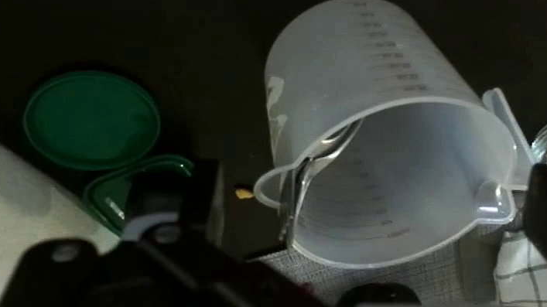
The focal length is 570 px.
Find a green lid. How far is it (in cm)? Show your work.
Location: (90, 114)
Edges: (23, 120), (159, 120)
Size in the image = 159 − 23 = 136 px
Real size ≈ 8.6 cm
Depth = focal length × real size / size in the image = 570 × 8.6 / 136 = 36.0 cm
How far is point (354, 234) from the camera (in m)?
0.35
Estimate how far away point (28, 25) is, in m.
0.32
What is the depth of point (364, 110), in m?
0.25
